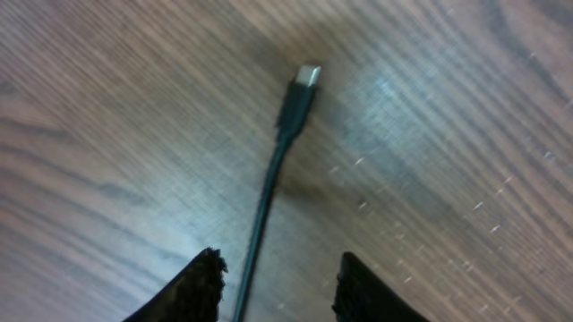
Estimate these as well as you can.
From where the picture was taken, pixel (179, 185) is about 13.1 cm away.
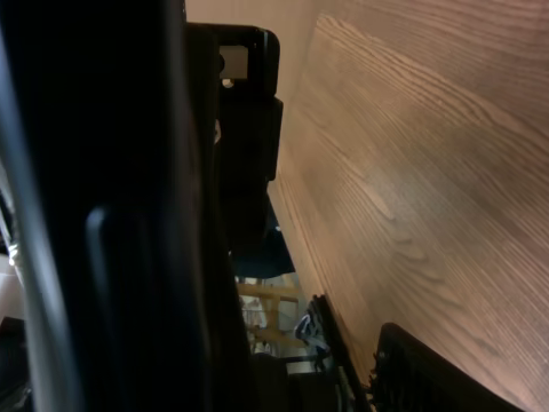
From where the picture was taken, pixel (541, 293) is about 28.0 cm away.
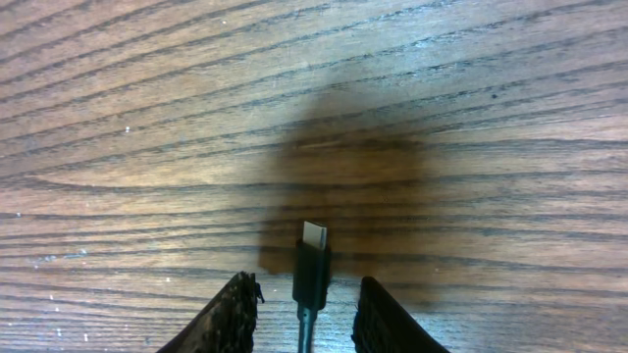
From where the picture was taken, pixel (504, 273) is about 9.7 cm away.
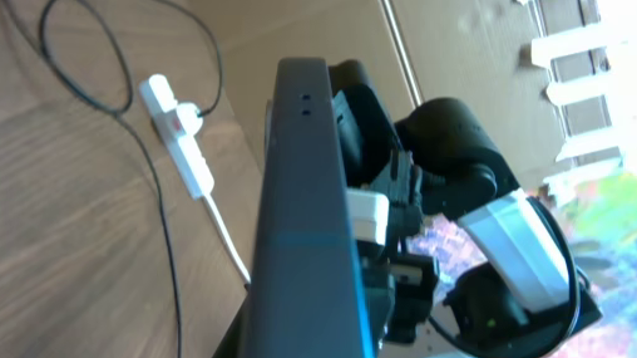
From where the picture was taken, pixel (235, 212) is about 82.7 cm away.
